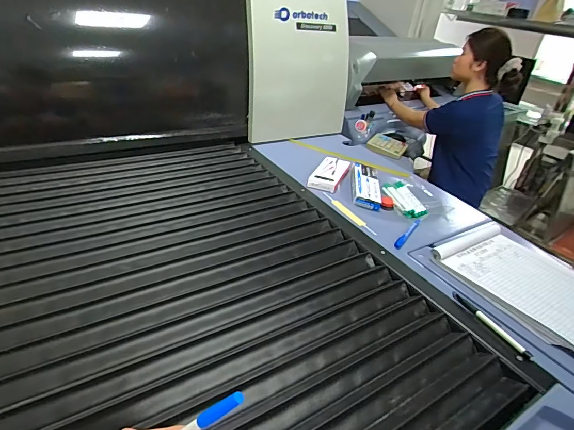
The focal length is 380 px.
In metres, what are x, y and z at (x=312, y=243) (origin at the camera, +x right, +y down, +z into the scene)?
(0.052, 0.059, 0.773)

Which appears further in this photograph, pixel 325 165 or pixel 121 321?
pixel 325 165

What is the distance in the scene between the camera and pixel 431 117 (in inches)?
73.70

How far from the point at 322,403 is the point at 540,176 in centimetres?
218.9

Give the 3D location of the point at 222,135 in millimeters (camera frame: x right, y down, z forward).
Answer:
(-199, -245, 1163)

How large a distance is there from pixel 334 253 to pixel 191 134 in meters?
0.60

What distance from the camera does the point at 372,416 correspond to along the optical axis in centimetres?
47.8

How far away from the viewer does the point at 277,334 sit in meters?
0.56

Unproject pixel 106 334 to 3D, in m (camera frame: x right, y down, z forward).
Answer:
(-0.258, 0.170, 0.535)

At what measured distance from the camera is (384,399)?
1.609 ft

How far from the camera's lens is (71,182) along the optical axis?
0.89 meters

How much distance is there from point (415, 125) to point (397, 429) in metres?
1.74

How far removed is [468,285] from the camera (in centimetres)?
69.0

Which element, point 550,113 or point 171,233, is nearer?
point 171,233

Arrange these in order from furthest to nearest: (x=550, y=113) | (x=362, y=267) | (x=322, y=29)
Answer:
1. (x=550, y=113)
2. (x=322, y=29)
3. (x=362, y=267)

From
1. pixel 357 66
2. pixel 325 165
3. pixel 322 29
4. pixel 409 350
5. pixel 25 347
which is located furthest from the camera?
pixel 357 66

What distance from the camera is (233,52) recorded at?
1173mm

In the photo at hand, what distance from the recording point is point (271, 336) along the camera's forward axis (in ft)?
1.83

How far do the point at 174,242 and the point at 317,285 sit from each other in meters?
0.29

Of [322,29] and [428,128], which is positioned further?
[428,128]

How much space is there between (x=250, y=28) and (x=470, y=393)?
102.7 cm

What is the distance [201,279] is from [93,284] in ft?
0.57

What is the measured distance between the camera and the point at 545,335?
1.980ft
